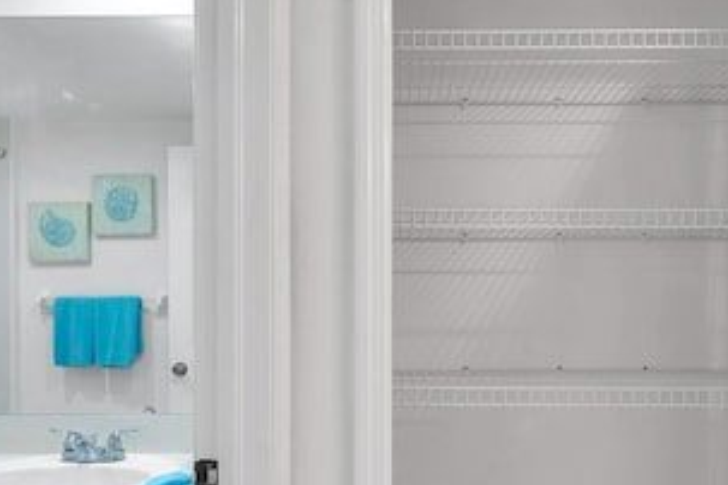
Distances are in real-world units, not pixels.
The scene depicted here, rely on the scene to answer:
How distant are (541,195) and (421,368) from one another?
55 cm

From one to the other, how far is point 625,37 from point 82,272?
156 cm

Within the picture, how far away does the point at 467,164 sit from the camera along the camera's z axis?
209cm

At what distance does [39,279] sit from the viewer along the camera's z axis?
2.16m

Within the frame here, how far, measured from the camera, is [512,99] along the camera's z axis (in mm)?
2088

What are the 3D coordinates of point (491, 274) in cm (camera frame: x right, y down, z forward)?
(34, 9, 206)

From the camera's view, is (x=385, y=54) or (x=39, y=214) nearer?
(x=385, y=54)

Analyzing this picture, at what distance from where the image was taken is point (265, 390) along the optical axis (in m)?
1.28

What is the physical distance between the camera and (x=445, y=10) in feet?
6.95

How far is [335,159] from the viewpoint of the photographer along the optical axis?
1371mm

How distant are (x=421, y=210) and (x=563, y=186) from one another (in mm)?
385

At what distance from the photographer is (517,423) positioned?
79.4 inches

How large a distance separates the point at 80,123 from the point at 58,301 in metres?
0.48

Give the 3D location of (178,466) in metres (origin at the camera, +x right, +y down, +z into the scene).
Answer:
(-0.45, 0.55, 1.91)

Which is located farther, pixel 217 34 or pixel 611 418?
pixel 611 418

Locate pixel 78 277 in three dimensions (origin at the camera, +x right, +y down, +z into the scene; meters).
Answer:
(-0.77, 0.10, 2.15)

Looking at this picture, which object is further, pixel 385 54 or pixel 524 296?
pixel 524 296

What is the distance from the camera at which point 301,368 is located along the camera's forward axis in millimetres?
1340

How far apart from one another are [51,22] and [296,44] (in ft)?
3.64

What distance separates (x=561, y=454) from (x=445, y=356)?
397 mm

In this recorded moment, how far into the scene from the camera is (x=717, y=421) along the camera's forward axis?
6.56 ft
